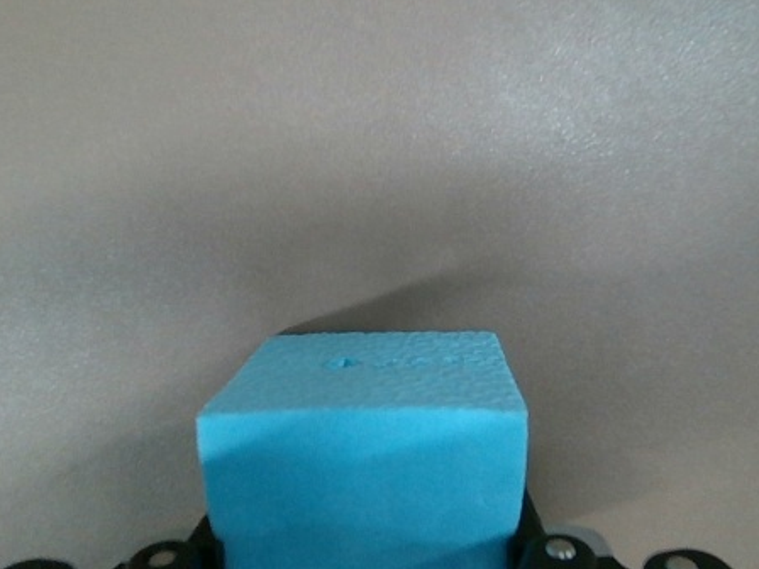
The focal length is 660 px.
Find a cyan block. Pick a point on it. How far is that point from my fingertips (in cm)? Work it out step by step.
Where the fingertips would meet: at (379, 485), depth ~ 16.4 cm
Cyan block: at (363, 456), depth ~ 11.5 cm
Forward = object depth - fingertip depth = 11.5 - 16.4 = -4.9 cm
Right of the fingertips ~ 0.0 cm
Down from the fingertips ~ -2.3 cm
Straight-line distance = sqrt(forward**2 + right**2 + down**2) = sqrt((-4.9)**2 + 0.0**2 + (-2.3)**2) = 5.4 cm
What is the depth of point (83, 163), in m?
0.174
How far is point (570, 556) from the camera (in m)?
0.111
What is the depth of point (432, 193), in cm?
17.2
